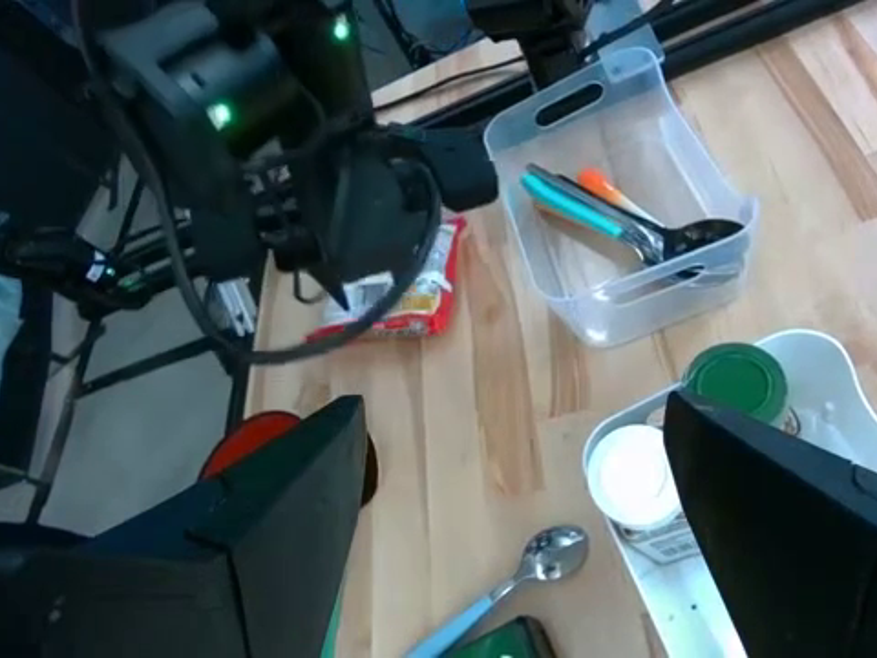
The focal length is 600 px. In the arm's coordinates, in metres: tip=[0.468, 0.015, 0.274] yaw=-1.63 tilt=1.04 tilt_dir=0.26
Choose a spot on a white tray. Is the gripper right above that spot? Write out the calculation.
White tray: at (843, 426)
Where the gripper would land: (733, 621)
Error right in the image: about 0.078 m
Error up in the image: about 0.087 m
Image right, in the arm's axes = (cos(yaw), sin(yaw)) = (cos(-1.63), sin(-1.63)) = (-0.059, -0.998)
Image up, in the arm's axes = (-sin(yaw), cos(yaw)) = (0.998, -0.059)
Move = error right * image right + error up * image up = 0.078 * (-0.059, -0.998) + 0.087 * (0.998, -0.059) = (0.082, -0.083) m
Target = tip + move = (0.468, 0.015) + (0.082, -0.083) = (0.550, -0.068) m
Distance to move = sqrt(0.082^2 + (-0.083)^2) = 0.117 m
Lined up (within 0.02 m)? 0.117 >= 0.02, so no
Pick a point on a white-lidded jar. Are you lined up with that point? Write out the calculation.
White-lidded jar: at (631, 476)
Where the gripper would land: (733, 621)
Error right in the image: about -0.018 m
Error up in the image: about 0.046 m
Image right, in the arm's axes = (cos(yaw), sin(yaw)) = (cos(-1.63), sin(-1.63)) = (-0.059, -0.998)
Image up, in the arm's axes = (-sin(yaw), cos(yaw)) = (0.998, -0.059)
Move = error right * image right + error up * image up = -0.018 * (-0.059, -0.998) + 0.046 * (0.998, -0.059) = (0.047, 0.015) m
Target = tip + move = (0.468, 0.015) + (0.047, 0.015) = (0.515, 0.030) m
Distance to move = sqrt(0.047^2 + 0.015^2) = 0.049 m
Lined up (within 0.02 m)? 0.049 >= 0.02, so no
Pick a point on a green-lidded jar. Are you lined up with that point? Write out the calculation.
Green-lidded jar: at (737, 377)
Where the gripper would land: (733, 621)
Error right in the image: about 0.034 m
Error up in the image: about 0.082 m
Image right, in the arm's axes = (cos(yaw), sin(yaw)) = (cos(-1.63), sin(-1.63)) = (-0.059, -0.998)
Image up, in the arm's axes = (-sin(yaw), cos(yaw)) = (0.998, -0.059)
Move = error right * image right + error up * image up = 0.034 * (-0.059, -0.998) + 0.082 * (0.998, -0.059) = (0.080, -0.039) m
Target = tip + move = (0.468, 0.015) + (0.080, -0.039) = (0.548, -0.024) m
Distance to move = sqrt(0.080^2 + (-0.039)^2) = 0.089 m
Lined up (within 0.02 m)? 0.089 >= 0.02, so no
